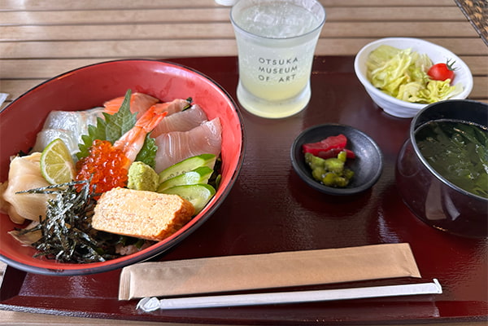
[INFO] foreground pick, the white ceramic bowl @ <419, 48> vs the small black dish @ <358, 165>: the small black dish
[INFO] further back: the sashimi slice @ <67, 128> or the paper chopstick sleeve @ <265, 270>: the sashimi slice
[INFO] pixel <293, 29> observed depth: 44.6cm
[INFO] estimated depth of pixel <10, 66>: 54.1cm
[INFO] range to pixel <0, 31>: 59.7cm
[INFO] Euclidean distance the paper chopstick sleeve @ <265, 270> to the white ceramic bowl @ <419, 48>: 29.2cm
[INFO] pixel <485, 112> distance to camera: 39.7cm
[INFO] line length the small black dish @ <358, 165> to pixel <0, 31>: 45.5cm
